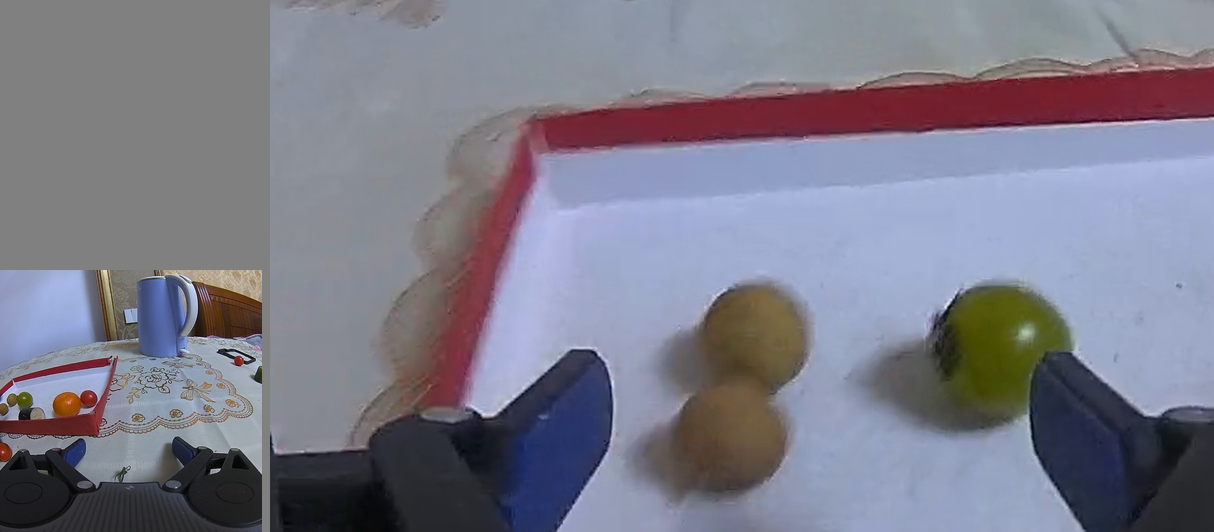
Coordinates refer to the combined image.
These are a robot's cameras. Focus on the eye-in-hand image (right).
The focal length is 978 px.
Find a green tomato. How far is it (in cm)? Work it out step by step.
Location: (998, 372)
Opposite edges: (952, 402), (1033, 291)
Size in pixels = √((1033 − 952)² + (402 − 291)²) = 137 px
True size ≈ 3.3 cm
Distance = focal length × true size / size in pixels = 978 × 3.3 / 137 = 23.6 cm
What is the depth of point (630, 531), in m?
0.21
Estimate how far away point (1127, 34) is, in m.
0.44
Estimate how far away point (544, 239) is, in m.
0.30
